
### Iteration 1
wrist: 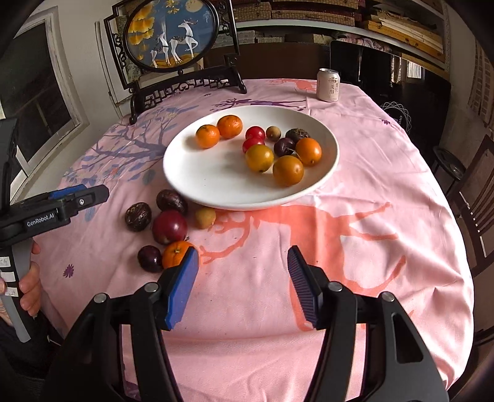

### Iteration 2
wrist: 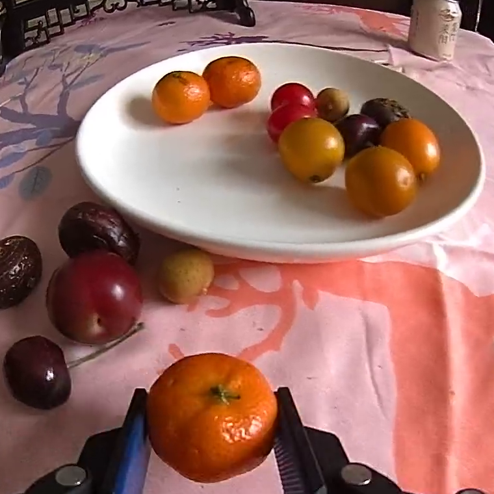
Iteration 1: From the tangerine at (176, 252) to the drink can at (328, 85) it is 50.8 cm.
